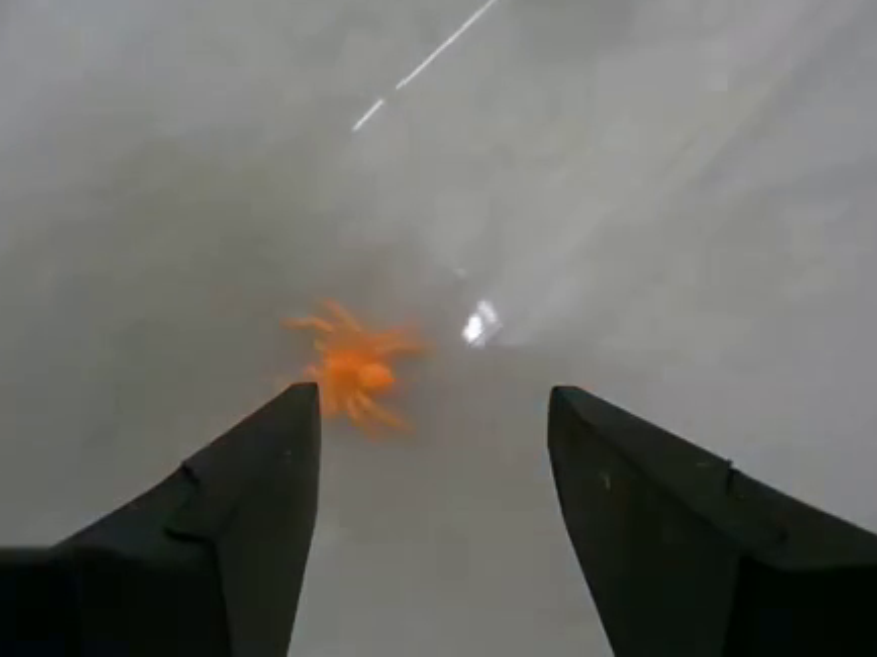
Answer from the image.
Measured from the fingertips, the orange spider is 4.1 cm away.
